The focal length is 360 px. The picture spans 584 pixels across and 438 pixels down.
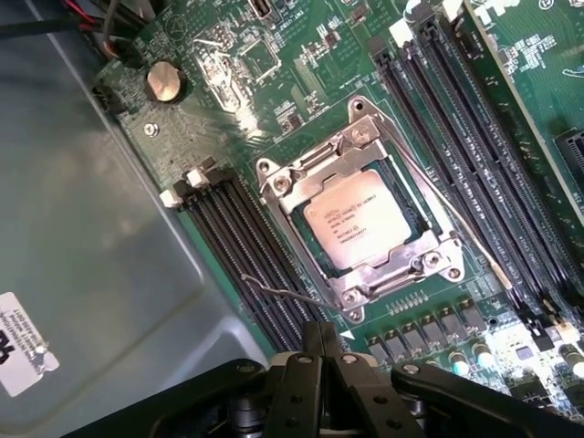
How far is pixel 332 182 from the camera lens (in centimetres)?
17.8

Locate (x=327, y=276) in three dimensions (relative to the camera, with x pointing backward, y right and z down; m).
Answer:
(-0.193, 0.019, 0.028)

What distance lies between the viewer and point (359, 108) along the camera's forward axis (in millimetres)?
173

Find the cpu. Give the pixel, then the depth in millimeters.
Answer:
[351, 221], 179 millimeters

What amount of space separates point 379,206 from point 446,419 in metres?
0.10

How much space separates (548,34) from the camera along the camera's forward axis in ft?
0.48

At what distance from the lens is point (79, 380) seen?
0.412 feet

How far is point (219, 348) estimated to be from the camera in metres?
0.20

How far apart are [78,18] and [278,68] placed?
10.2 cm

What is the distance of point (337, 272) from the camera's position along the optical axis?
0.623ft

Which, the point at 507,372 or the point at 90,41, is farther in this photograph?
the point at 90,41

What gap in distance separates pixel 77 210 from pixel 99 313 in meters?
0.05

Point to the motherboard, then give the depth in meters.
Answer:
[237,54], 0.181 meters

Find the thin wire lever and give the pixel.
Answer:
[278, 294]

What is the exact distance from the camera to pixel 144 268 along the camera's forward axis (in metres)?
0.18

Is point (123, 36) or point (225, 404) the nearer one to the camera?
point (225, 404)

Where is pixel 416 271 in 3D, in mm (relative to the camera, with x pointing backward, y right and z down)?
(-178, 62, 24)

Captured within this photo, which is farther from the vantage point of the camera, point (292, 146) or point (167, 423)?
point (292, 146)

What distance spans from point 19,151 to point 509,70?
0.21m

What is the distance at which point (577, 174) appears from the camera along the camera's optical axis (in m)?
0.15
